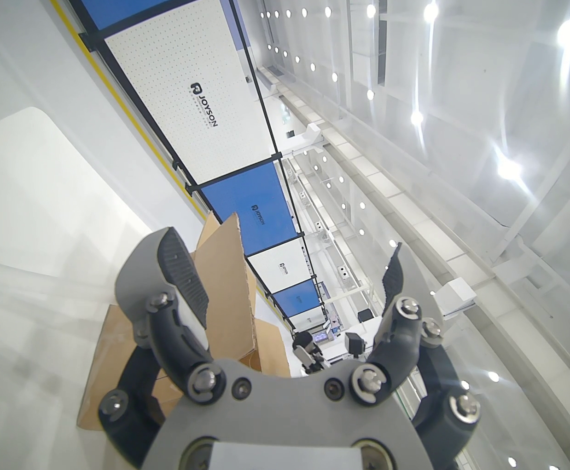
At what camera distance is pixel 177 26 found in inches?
64.19

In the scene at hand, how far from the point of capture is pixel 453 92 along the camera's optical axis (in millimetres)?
3828

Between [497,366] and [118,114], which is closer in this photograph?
[118,114]

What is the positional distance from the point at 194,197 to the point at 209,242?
101.10 inches

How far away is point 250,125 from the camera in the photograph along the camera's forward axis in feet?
7.548

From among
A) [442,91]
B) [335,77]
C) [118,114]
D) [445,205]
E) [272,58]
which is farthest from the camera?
[272,58]

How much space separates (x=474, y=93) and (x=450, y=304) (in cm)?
407.4

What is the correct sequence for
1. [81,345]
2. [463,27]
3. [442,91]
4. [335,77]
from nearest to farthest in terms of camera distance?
1. [81,345]
2. [463,27]
3. [442,91]
4. [335,77]

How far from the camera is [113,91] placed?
1712mm

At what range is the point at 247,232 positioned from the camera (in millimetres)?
3351

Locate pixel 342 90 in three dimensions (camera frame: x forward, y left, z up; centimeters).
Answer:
(657.6, -174.6, 442.4)

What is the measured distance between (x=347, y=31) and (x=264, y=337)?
728.5 cm

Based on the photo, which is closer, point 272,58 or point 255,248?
point 255,248

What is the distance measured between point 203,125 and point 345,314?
622.8 cm

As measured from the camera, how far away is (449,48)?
353.0 centimetres

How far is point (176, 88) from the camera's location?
1920 millimetres

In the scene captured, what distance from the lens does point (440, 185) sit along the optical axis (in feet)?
15.821

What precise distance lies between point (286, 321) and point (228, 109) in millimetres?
4932

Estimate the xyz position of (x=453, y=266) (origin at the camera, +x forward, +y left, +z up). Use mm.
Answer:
(4640, -3669, -684)

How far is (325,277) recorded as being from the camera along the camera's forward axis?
7066 millimetres

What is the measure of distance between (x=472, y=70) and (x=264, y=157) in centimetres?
399.1

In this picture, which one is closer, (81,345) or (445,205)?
(81,345)

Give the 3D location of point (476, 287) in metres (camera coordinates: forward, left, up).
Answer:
(4.336, -3.967, -1.102)
